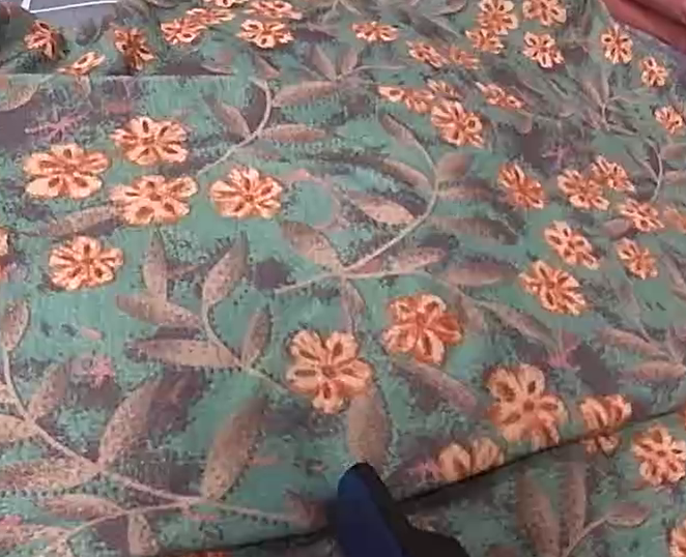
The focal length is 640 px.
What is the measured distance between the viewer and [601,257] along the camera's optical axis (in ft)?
0.613

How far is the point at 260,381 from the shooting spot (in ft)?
0.417

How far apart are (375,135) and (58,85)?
9.5cm

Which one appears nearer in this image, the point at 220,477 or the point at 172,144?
the point at 220,477

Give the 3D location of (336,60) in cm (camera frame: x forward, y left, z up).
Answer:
(22.3, -0.1, 7.8)

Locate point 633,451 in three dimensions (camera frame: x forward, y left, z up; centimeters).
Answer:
(13.9, -7.3, -3.9)

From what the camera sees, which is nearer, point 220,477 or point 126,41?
point 220,477

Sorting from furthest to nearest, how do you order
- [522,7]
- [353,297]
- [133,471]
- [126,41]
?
[522,7]
[126,41]
[353,297]
[133,471]

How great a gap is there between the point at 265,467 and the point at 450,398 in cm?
4.3

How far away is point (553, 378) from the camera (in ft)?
0.479

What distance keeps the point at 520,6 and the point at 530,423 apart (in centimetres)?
21.8

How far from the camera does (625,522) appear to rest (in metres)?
0.125

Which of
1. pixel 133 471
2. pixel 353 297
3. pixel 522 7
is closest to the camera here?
pixel 133 471

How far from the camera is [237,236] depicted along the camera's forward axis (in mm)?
153

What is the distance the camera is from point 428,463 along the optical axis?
12.2 cm

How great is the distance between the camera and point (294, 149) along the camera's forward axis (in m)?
0.179

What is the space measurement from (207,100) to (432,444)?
0.116 meters

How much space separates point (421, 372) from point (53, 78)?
0.128 m

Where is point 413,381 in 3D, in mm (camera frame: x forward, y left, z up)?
(135, -16, -21)

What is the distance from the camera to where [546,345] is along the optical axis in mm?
153

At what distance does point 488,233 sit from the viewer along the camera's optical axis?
176 mm

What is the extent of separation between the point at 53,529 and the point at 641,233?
19.8 centimetres

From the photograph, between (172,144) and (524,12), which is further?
(524,12)
